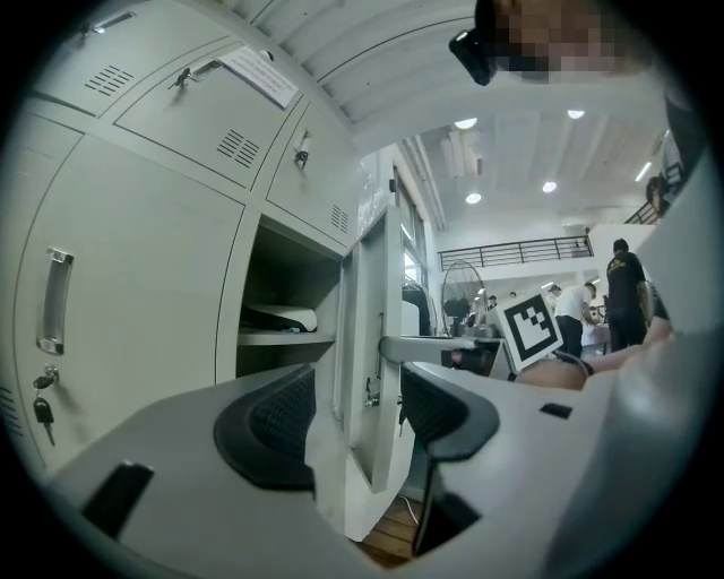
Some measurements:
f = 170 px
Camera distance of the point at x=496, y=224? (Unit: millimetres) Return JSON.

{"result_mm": 4959}

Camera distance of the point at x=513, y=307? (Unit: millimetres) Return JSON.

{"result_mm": 130}

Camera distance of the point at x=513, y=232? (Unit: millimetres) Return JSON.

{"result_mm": 4615}

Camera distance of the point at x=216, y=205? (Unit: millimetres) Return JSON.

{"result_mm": 197}

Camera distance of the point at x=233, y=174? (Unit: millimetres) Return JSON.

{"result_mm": 215}

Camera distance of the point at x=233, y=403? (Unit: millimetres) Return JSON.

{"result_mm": 41}

